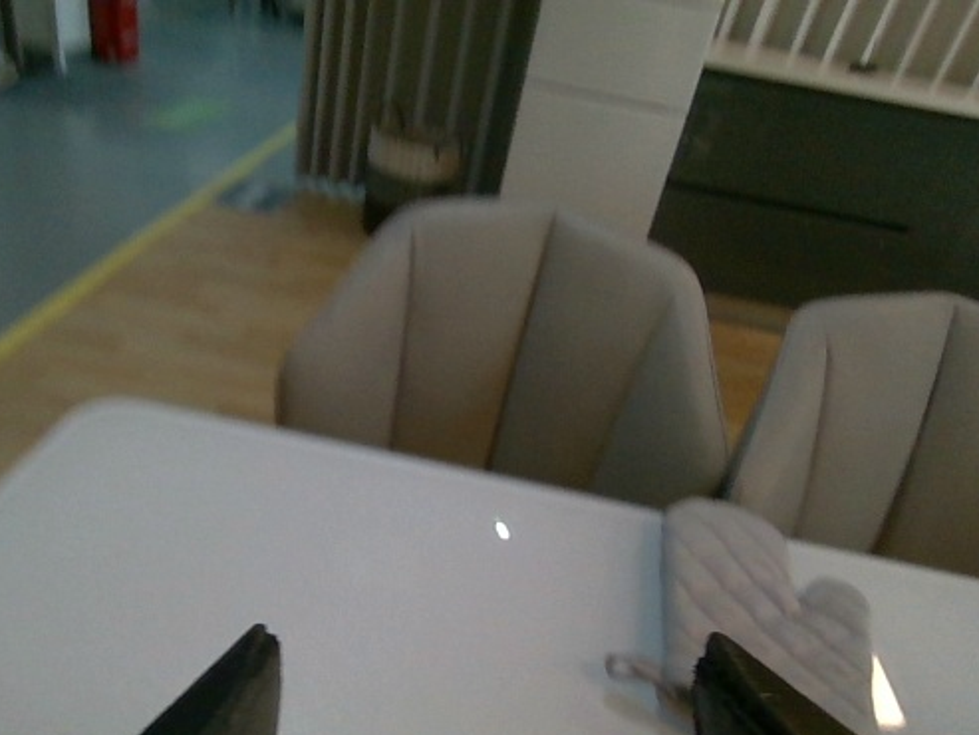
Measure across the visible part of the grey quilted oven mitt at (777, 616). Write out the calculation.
Actual size ~ 15.2 cm
Edges: (664, 591), (869, 637)
Apparent size = sqrt((869 - 664)**2 + (637 - 591)**2) = 210 px
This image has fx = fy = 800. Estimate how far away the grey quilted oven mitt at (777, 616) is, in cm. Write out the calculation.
Distance from the camera = focal length * actual size / apparent size = 800 * 15.2 / 210 = 57.9 cm
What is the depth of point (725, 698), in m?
0.090
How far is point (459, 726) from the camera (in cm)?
49.8
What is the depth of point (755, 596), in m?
0.594
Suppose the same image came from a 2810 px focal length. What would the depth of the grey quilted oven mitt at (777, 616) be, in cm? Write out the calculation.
Distance from the camera = focal length * actual size / apparent size = 2810 * 15.2 / 210 = 203.4 cm
